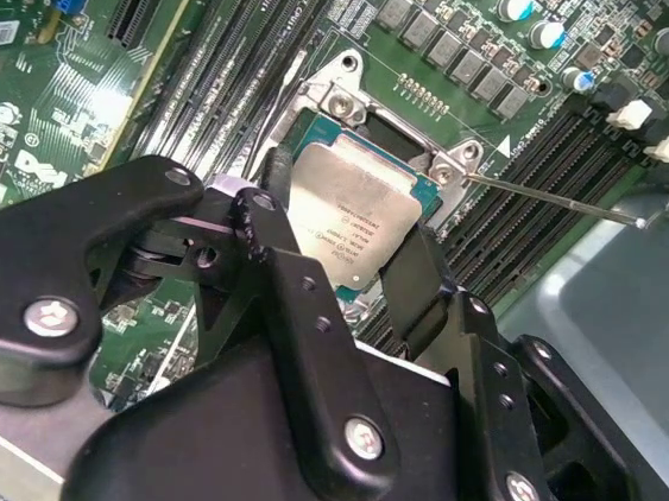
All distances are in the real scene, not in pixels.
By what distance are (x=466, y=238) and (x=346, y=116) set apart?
7.0 centimetres

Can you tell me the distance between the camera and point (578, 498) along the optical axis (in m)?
0.093

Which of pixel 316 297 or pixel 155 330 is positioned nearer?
pixel 316 297

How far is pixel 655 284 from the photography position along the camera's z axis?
168 millimetres

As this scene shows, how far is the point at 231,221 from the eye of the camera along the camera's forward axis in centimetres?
10.8

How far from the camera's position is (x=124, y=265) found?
9.6 centimetres

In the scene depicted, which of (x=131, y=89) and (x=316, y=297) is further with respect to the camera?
(x=131, y=89)

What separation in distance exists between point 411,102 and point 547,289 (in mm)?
101

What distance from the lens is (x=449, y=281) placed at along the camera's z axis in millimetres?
129

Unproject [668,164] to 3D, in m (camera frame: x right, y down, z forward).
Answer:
(0.127, -0.033, 0.181)

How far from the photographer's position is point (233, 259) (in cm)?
10.6

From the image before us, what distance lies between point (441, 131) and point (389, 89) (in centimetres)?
2.5

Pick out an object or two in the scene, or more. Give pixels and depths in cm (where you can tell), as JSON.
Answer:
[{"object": "socket", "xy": [335, 89], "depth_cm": 16.5}, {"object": "thin wire lever", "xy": [555, 197]}, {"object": "cpu", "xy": [353, 197], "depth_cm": 14.3}]

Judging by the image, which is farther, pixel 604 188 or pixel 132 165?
pixel 604 188

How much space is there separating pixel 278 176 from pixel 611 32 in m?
0.129

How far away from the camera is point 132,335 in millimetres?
215

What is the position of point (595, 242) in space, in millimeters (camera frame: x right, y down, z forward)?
(108, -3, 198)

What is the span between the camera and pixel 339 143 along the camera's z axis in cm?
13.8
